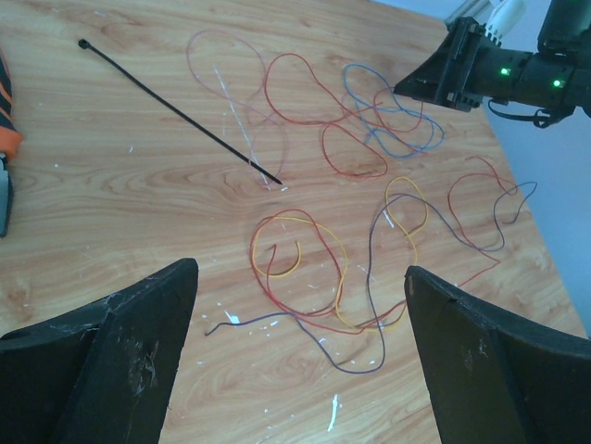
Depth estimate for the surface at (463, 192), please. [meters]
0.594

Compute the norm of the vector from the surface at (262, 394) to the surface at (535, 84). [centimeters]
43.0

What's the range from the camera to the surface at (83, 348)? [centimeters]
7.4

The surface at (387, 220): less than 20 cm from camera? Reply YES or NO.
NO

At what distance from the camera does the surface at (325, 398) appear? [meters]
0.358

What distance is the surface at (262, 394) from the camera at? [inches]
13.0

